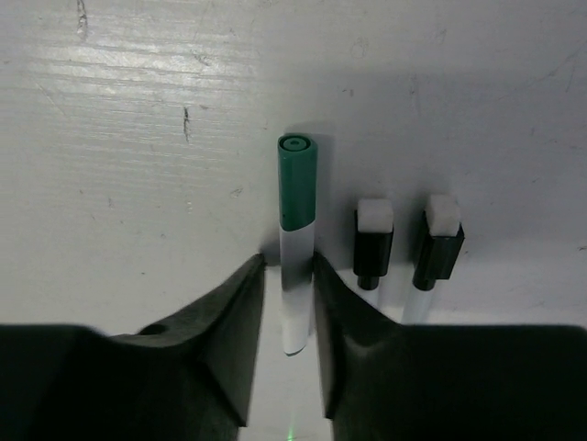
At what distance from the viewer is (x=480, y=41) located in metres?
0.09

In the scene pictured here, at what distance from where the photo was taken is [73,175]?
128mm

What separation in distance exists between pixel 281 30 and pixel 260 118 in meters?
0.03

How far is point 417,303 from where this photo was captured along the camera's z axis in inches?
6.13

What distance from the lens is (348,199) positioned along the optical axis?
12.4 centimetres

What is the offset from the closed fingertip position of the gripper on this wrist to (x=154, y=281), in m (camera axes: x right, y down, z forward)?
(-0.064, 0.011, 0.020)

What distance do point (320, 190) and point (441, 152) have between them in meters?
0.04

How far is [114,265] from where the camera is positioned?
0.537 feet

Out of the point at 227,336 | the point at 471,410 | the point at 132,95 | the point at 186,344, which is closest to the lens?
the point at 471,410

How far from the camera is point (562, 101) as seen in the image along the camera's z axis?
0.310 feet

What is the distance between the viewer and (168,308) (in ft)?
0.61

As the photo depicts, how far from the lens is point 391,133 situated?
106mm

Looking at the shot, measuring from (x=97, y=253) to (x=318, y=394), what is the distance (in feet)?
0.56

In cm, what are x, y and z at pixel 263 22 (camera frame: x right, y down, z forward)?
(-0.9, -4.8, 8.8)

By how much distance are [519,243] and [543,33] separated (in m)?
0.07

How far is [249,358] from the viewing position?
0.11 m

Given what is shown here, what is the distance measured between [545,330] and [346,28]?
7.9 centimetres

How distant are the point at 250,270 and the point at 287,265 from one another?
17mm

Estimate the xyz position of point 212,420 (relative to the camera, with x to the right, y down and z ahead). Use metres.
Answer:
(-0.018, 0.041, 0.072)

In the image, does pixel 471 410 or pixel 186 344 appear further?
pixel 186 344

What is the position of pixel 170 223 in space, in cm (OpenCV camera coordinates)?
(-5.1, 0.2, 14.1)

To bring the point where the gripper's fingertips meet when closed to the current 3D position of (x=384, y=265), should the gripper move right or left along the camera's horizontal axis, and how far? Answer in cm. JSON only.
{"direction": "right", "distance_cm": 3.6}

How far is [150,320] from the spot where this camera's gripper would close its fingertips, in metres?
0.10

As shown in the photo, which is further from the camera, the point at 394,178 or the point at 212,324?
the point at 394,178

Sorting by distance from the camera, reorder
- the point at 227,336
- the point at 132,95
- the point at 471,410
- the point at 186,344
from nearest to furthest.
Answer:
the point at 471,410 → the point at 186,344 → the point at 227,336 → the point at 132,95

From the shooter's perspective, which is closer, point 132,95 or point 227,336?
point 227,336

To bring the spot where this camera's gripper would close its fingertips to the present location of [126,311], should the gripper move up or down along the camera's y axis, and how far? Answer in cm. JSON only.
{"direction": "down", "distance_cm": 3.1}
